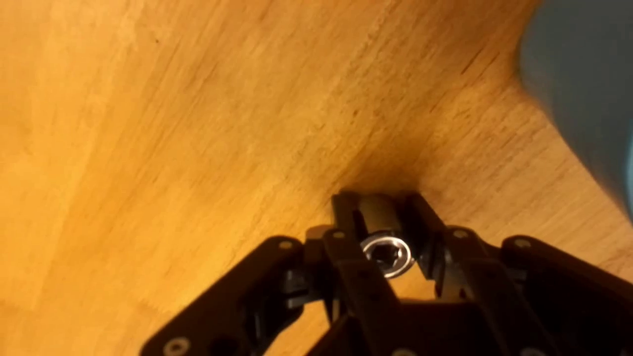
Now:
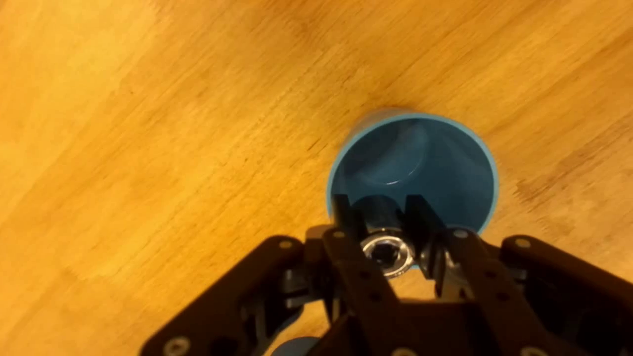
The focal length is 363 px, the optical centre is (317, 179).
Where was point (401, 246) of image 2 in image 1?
moved
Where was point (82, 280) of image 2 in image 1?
[164, 311]
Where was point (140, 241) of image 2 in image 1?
[221, 257]
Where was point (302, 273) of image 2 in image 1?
on the gripper
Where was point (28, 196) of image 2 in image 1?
[69, 221]
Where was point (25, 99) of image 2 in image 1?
[18, 90]
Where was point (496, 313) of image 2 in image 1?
on the gripper
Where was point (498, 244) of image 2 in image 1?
on the gripper
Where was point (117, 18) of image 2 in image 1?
out of view
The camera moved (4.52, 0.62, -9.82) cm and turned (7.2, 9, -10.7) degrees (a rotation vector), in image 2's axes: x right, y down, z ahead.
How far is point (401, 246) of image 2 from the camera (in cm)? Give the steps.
Match in image 1: it moved, so can't triangulate
Depth ≈ 14.6 cm
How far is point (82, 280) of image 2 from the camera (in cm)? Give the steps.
Match in image 1: (164, 311)
Lens distortion: small
With the camera's turn undone = (164, 311) rotated by (-7.2, -9, 10.7) degrees = (50, 339)
Parallax in y = 339 - 280 = 59 px
Pixels from centre = 339 - 179 = 160 px
Depth = (focal length · move down - pixels from centre · move ahead) / parallax = (363 · 0.62 - 160 · (-9.82)) / 59 = (225.06 - (-1571.2)) / 59 = 1796.26 / 59 = 30.4 cm
